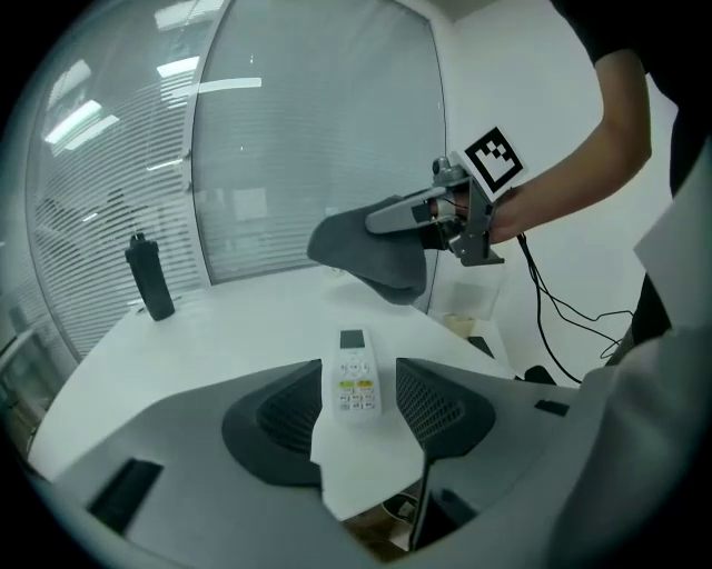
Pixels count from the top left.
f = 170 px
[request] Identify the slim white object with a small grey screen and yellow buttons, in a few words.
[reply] A remote control
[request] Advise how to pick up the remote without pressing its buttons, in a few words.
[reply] Grip it by its sides
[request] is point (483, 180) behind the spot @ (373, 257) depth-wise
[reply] No
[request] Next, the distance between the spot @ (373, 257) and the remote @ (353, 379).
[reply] ~147 mm
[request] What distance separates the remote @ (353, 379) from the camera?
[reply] ~163 mm
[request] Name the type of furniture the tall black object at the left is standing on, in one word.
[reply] Table
